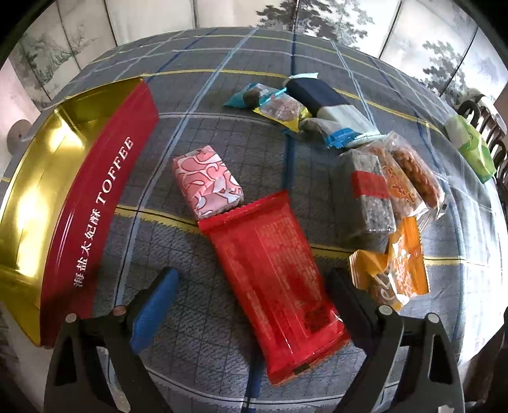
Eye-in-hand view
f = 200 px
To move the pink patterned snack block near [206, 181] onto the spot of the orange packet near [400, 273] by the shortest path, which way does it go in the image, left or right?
right
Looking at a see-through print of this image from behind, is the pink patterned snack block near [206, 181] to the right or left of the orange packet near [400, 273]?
right
